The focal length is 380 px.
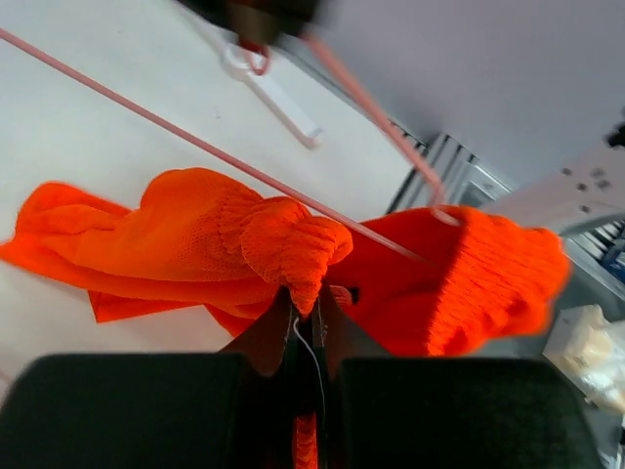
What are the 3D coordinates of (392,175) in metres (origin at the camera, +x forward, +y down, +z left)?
(0.638, -0.105, -0.131)

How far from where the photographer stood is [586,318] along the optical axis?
1.899ft

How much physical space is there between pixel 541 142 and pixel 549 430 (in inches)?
28.21

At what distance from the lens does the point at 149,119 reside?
53.2cm

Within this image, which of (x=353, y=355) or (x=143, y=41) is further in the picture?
(x=143, y=41)

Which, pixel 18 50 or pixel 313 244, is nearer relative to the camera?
pixel 313 244

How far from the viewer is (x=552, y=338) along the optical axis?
610 millimetres

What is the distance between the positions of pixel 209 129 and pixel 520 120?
1.627 ft

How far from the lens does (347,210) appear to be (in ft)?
1.932

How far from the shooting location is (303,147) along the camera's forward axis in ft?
1.979

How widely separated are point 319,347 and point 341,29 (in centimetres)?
68.4

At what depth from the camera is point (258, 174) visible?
0.549 metres

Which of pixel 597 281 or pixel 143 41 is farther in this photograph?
pixel 597 281

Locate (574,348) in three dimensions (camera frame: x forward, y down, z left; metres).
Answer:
(0.561, 0.164, -0.388)

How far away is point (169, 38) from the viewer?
59.3 centimetres

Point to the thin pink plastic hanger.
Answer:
(217, 153)

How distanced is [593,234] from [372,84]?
0.523m

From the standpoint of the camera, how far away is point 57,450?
30 millimetres
